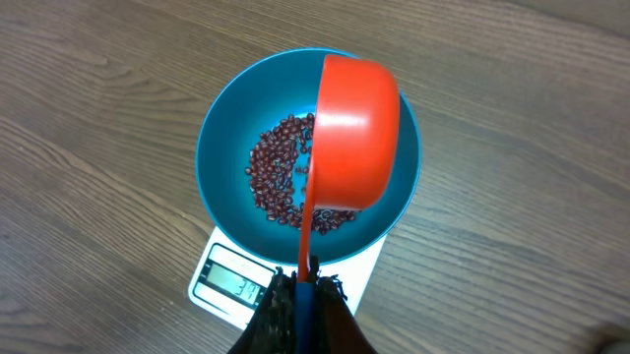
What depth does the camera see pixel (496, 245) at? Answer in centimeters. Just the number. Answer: 29.8
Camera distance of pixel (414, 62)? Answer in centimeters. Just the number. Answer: 35.2
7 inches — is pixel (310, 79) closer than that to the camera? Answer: No.
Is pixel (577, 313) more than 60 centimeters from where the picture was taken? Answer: No.
